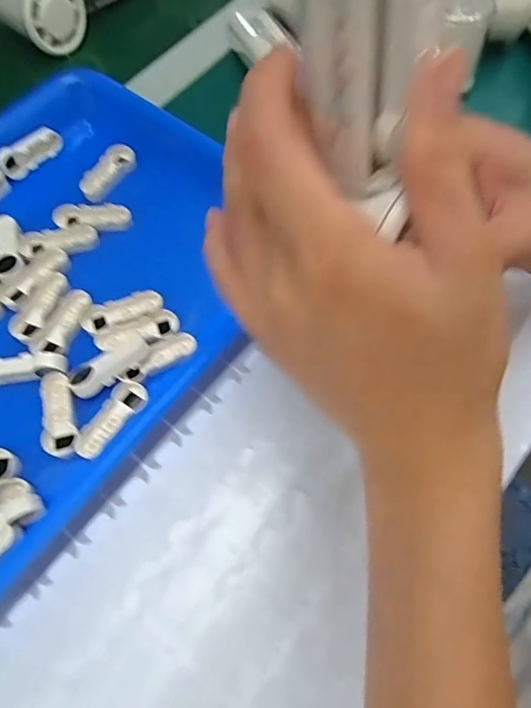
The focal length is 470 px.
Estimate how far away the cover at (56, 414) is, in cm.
27.7
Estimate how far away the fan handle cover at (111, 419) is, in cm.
27.5
